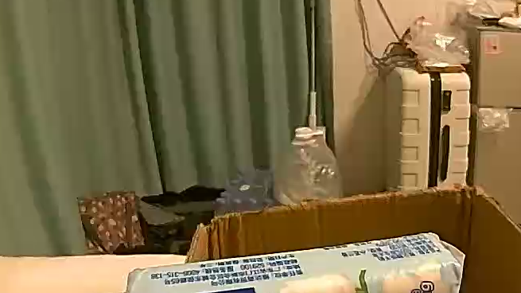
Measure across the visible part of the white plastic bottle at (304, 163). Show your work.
Real size: about 21.0 cm
Opposite edges: (276, 168), (334, 159)
Size in the image = sqrt((334 - 276)^2 + (168 - 159)^2) = 59 px
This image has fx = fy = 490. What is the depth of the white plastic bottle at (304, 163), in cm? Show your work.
Depth = focal length * real size / size in the image = 490 * 21.0 / 59 = 174.4 cm
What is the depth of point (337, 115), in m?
2.158
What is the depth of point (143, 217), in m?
1.916
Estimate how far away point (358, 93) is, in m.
2.107
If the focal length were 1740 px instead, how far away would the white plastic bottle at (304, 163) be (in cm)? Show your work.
Depth = focal length * real size / size in the image = 1740 * 21.0 / 59 = 619.3 cm
